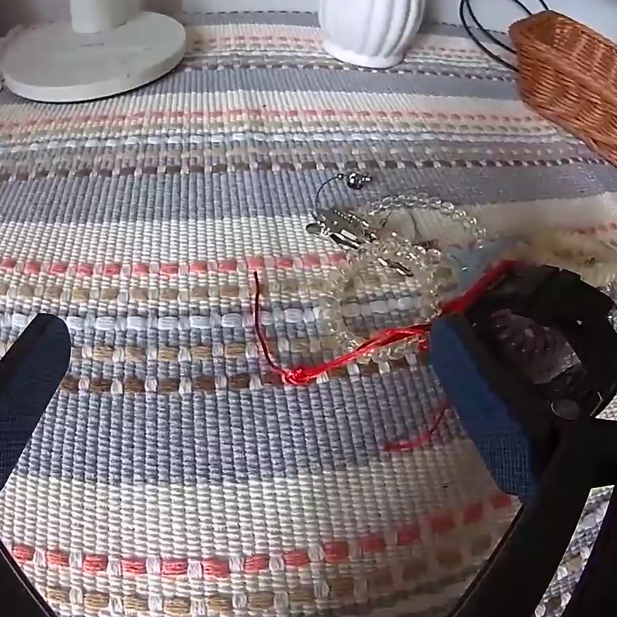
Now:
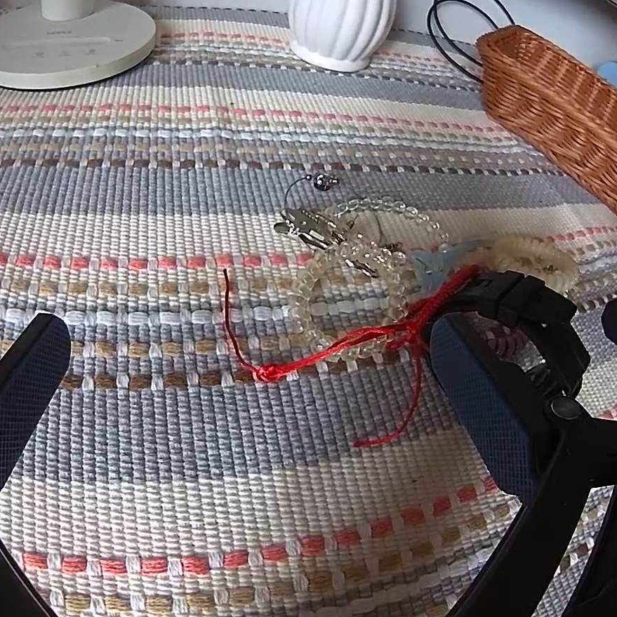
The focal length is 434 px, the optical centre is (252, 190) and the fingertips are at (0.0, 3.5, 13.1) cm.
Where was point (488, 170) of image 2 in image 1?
[527, 162]
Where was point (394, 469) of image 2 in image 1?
[424, 474]
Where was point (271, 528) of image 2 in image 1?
[294, 533]
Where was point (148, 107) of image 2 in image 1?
[180, 114]
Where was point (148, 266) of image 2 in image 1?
[179, 271]
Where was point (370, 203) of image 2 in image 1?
[405, 200]
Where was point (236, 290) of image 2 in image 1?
[266, 293]
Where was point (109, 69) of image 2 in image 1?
[141, 78]
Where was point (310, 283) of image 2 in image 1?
[341, 284]
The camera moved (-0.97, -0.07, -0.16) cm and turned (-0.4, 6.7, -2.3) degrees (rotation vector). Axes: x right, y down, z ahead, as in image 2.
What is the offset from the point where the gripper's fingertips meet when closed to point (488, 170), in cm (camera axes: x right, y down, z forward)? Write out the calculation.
Same point in image 1: (527, 162)
Lens distortion: too large to triangulate
Depth by eye ≈ 29.1 cm
Right of the camera ≈ 17.7 cm
Down from the camera ≈ -1.4 cm
From the fingertips = (right, down, depth) − fingertips = (17.7, -1.4, 29.1) − (0.0, 3.5, 13.1) = (17.7, -4.9, 16.0) cm
Would the fingertips close on that exact spot? no
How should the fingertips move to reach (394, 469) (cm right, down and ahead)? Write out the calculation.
Same point in image 1: (424, 474)
Lens distortion: too large to triangulate
Depth by eye ≈ 13.1 cm
Right of the camera ≈ 5.3 cm
Down from the camera ≈ 10.4 cm
From the fingertips = (right, down, depth) − fingertips = (5.3, 10.4, 13.1) − (0.0, 3.5, 13.1) = (5.3, 6.9, 0.0) cm
Would the fingertips close on that exact spot? no
